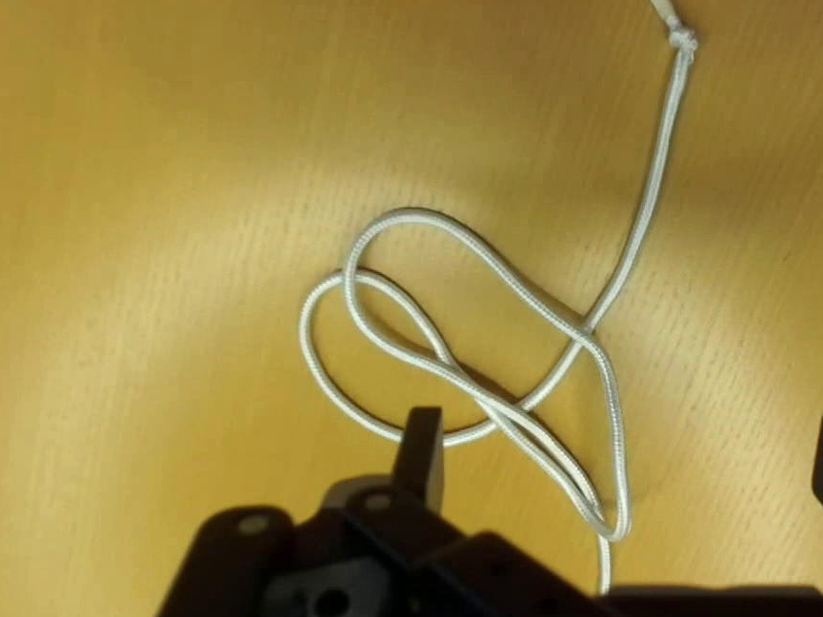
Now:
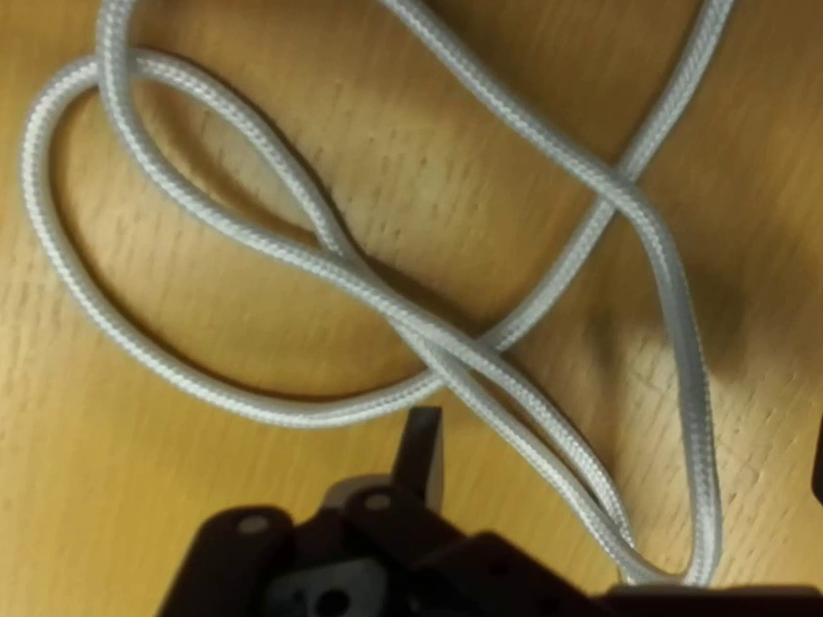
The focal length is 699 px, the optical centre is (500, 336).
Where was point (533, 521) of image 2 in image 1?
[546, 501]
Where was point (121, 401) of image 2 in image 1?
[335, 432]
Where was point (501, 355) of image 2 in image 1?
[527, 412]
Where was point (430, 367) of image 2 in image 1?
[491, 418]
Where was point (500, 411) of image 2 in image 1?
[528, 442]
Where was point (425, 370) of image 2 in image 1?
[488, 420]
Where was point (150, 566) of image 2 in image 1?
hidden
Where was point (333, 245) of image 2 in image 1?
[444, 358]
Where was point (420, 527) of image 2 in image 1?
on the gripper
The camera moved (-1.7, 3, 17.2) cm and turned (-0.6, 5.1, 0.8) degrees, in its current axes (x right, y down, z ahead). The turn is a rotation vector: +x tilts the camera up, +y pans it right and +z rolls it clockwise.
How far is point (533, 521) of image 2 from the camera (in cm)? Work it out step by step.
Same point in image 1: (546, 501)
Lens distortion: small
Corrected for the turn = (546, 501) rotated by (0.6, -5.1, -0.8) degrees = (486, 493)
Parallax in x = 486 - 533 = -47 px
Pixels from centre = 486 - 500 = -14 px
Depth = (focal length * move right - pixels from centre * move ahead) / parallax = (699 * (-1.7) - (-14) * 17.2) / (-47) = (-1188.3 - (-240.8)) / (-47) = -947.5 / (-47) = 20.2 cm
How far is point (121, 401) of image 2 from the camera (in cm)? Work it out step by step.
Same point in image 1: (335, 432)
Lens distortion: small
Corrected for the turn = (335, 432) rotated by (0.6, -5.1, -0.8) degrees = (269, 430)
Parallax in x = 269 - 121 = 148 px
Pixels from centre = 269 - 500 = -231 px
Depth = (focal length * move right - pixels from centre * move ahead) / parallax = (699 * (-1.7) - (-231) * 17.2) / 148 = (-1188.3 - (-3973.2)) / 148 = 2784.9 / 148 = 18.8 cm
